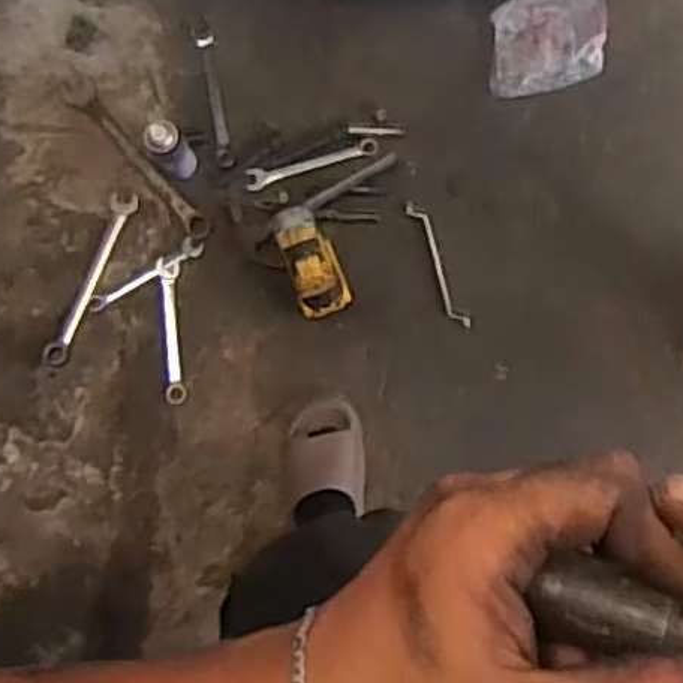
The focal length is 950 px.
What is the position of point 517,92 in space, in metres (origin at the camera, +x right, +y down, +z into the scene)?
(0.272, -0.386, 1.477)

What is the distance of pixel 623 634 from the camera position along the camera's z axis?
0.25 meters

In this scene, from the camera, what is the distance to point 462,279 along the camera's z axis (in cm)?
145.2

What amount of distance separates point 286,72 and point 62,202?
1.362 ft

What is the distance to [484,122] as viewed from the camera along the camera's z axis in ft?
4.78

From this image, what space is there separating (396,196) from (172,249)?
1.180 ft

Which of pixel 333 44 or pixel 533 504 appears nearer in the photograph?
pixel 533 504

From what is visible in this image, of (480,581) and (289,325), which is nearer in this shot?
(480,581)

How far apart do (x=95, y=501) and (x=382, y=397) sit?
47.2cm

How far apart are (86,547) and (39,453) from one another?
0.16 metres

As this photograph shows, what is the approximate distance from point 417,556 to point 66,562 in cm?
130.8

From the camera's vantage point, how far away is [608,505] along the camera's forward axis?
242 millimetres

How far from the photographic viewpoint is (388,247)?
1465 mm

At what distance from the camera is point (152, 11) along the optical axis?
1.57 m

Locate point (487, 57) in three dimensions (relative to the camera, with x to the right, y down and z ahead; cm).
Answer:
(22.5, -43.7, 147.4)

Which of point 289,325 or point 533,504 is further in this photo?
point 289,325

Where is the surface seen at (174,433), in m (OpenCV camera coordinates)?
(-0.258, 0.143, 1.471)

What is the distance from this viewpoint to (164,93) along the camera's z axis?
154.9 cm

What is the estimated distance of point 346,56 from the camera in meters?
1.50

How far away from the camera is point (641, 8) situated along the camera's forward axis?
1478 millimetres

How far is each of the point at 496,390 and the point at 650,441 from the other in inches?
9.36
